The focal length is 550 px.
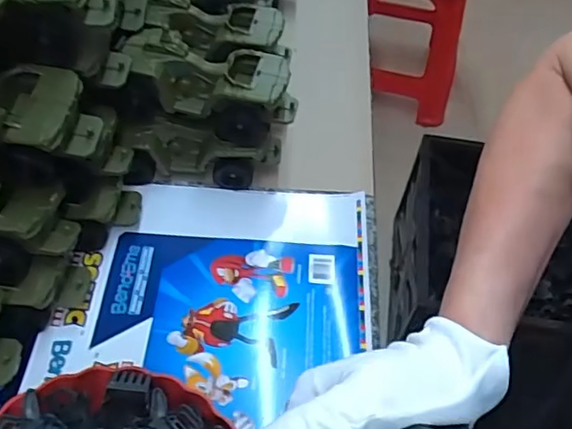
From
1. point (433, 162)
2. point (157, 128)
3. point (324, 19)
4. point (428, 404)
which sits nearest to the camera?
point (428, 404)

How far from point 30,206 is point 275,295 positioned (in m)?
0.24

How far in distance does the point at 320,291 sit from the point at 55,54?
32.9cm

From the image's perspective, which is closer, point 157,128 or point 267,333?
point 267,333

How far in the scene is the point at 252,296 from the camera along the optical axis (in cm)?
56.2

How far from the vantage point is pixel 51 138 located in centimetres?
42.3

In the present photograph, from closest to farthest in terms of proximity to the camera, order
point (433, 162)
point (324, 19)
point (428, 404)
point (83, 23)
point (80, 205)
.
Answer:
point (428, 404) < point (83, 23) < point (80, 205) < point (433, 162) < point (324, 19)

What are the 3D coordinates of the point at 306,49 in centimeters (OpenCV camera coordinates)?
(5.5, -44.3, 148.4)

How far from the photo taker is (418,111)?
162.3 centimetres

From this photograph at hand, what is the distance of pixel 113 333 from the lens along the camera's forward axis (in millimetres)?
535

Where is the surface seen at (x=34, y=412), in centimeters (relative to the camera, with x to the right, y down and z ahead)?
(-20.1, 15.8, 44.4)

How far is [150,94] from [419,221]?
69.2 centimetres

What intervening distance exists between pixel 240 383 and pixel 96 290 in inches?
6.95

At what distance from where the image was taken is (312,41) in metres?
1.46

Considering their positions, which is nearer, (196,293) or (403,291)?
(196,293)

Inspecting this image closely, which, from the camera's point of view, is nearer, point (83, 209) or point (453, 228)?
point (83, 209)

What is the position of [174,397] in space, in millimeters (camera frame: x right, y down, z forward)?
(-92, 151, 460)

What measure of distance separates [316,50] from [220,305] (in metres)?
1.08

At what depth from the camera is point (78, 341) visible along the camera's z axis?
0.53 meters

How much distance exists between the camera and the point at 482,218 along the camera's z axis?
0.31 meters

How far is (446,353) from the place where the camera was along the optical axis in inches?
10.08

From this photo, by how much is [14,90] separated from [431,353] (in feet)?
1.30

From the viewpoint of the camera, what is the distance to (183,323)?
0.54m
